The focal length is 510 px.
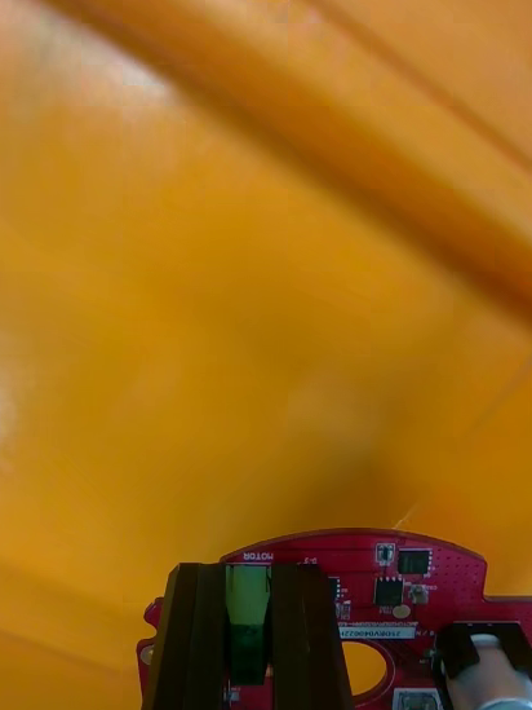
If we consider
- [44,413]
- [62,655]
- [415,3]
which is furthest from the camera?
[62,655]

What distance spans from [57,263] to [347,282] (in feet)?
0.363

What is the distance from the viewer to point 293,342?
20.7 centimetres

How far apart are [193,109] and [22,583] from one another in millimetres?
223

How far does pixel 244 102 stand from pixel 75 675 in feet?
0.900

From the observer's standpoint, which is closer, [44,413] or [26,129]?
[26,129]

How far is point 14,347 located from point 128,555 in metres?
0.111

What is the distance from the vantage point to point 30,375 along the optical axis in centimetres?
20.1

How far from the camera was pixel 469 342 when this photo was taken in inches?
8.44

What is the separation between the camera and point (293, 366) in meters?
0.211

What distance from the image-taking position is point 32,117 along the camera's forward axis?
0.167 metres

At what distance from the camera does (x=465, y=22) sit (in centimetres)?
17.1

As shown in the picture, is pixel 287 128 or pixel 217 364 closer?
pixel 287 128

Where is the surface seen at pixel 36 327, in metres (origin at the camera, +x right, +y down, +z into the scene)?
(-0.089, -0.011, 0.194)

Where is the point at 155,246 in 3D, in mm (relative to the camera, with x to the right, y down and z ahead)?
(-41, -40, 187)

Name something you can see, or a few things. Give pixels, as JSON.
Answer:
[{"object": "red circuit board", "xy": [385, 581]}]

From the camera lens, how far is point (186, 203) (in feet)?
0.600

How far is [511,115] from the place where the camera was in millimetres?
184
